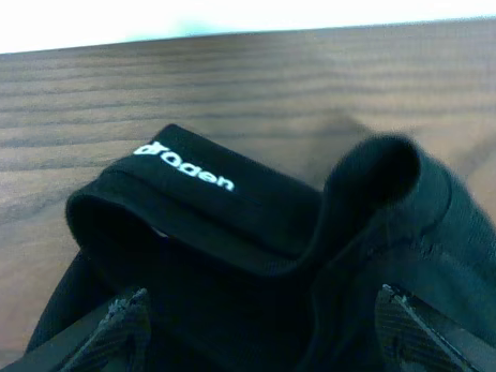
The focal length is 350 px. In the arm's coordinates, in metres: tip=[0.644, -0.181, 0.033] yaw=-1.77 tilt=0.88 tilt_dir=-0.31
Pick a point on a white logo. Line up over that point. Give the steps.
White logo: at (153, 148)
Where the gripper would land: (255, 306)
Gap right in the picture ~ -0.038 m
Gap up in the picture ~ 0.052 m
Picture right, in the arm's axes = (cos(yaw), sin(yaw)) = (cos(-1.77), sin(-1.77)) = (-0.198, -0.980)
Picture up, in the arm's axes = (-sin(yaw), cos(yaw)) = (0.980, -0.198)
Move = gap right * picture right + gap up * picture up = -0.038 * (-0.198, -0.980) + 0.052 * (0.980, -0.198) = (0.058, 0.027) m
Target = tip + move = (0.644, -0.181) + (0.058, 0.027) = (0.702, -0.154) m
Distance to move = sqrt(0.058**2 + 0.027**2) = 0.064 m
Already lined up (within 0.02 m)? 0.064 >= 0.02, so no
